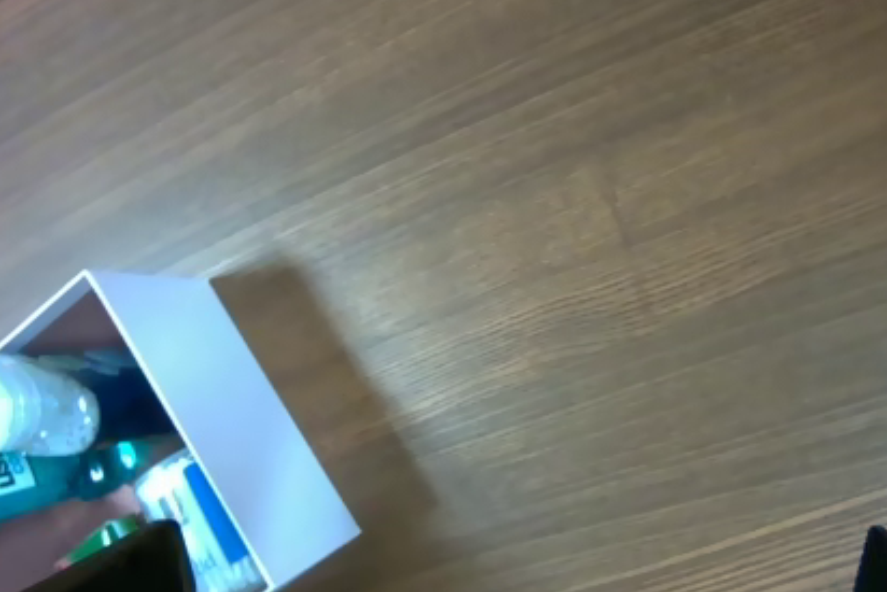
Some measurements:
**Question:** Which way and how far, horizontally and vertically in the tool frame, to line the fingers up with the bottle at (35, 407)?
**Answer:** 25.1 cm to the left, 11.8 cm down

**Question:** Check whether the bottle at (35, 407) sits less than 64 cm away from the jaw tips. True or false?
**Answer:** true

